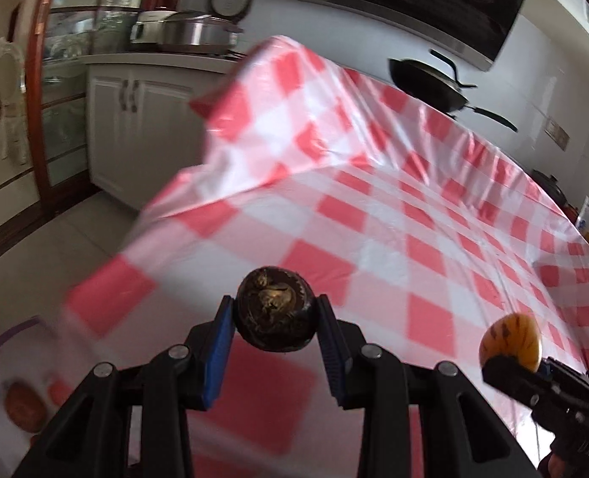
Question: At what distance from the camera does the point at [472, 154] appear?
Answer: 45.8 centimeters

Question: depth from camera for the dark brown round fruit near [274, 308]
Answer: 10.5 centimeters

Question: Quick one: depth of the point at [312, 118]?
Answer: 34.4 centimeters

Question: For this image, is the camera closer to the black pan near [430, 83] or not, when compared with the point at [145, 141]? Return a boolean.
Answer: True

